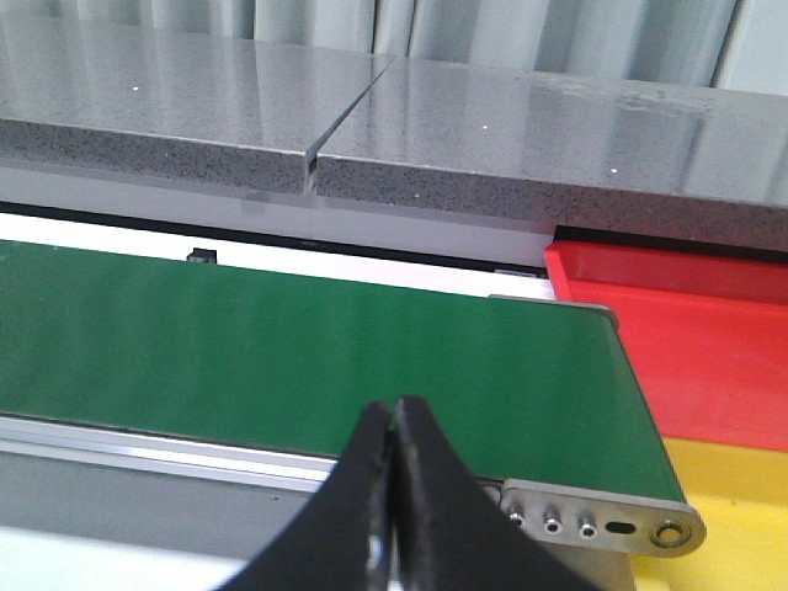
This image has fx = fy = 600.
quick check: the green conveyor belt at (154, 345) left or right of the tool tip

It's left for the green conveyor belt at (154, 345).

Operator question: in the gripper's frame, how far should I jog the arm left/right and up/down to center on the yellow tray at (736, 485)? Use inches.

The in-plane displacement from the gripper axis to the yellow tray at (736, 485) amounts to 7.3 in to the right and 5.8 in down.

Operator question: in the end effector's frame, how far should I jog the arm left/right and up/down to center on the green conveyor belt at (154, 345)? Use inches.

Go 4.8 in to the left and 2.7 in down.

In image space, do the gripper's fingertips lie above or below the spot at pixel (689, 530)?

In the image, the gripper's fingertips are above the spot at pixel (689, 530).

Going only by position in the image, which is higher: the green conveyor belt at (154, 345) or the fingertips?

In the image, the green conveyor belt at (154, 345) appears higher than the fingertips.

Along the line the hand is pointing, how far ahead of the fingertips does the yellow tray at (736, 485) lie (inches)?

Around 6.6 in to go.

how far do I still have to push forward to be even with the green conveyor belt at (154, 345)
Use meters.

0.182 m along the approach axis.

